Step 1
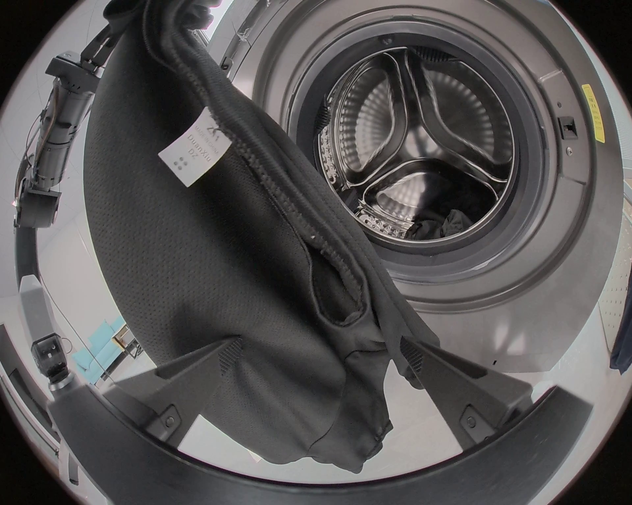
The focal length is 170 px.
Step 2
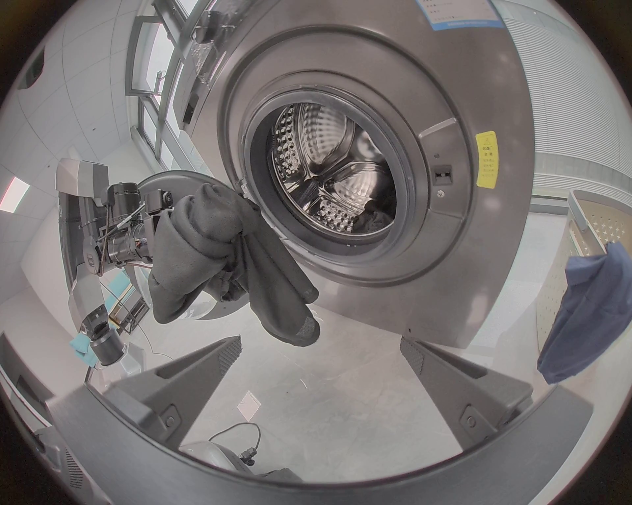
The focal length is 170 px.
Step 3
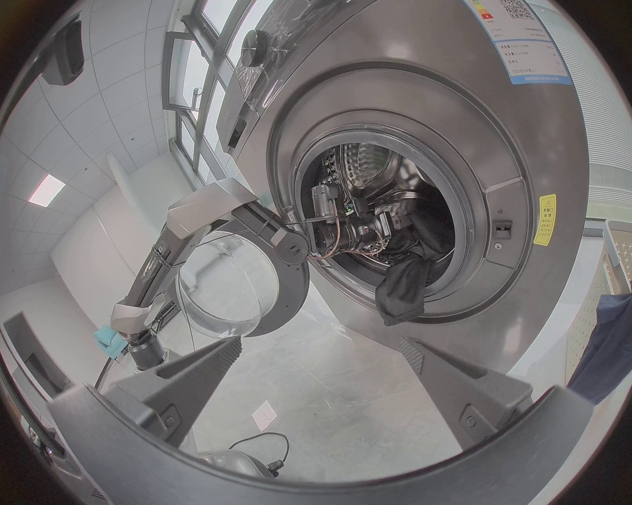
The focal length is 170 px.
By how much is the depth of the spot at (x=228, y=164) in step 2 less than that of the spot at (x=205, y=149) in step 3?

179.9 cm

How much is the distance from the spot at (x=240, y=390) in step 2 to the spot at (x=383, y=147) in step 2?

~65.2 cm

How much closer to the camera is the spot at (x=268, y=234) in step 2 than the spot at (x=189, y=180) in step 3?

274.0 cm

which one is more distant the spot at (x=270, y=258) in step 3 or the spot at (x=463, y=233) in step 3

the spot at (x=270, y=258) in step 3

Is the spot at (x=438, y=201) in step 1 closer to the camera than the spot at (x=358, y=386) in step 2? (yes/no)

no

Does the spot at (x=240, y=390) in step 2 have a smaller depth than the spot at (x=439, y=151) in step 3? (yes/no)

no

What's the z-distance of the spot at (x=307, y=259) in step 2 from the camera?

~44.9 cm

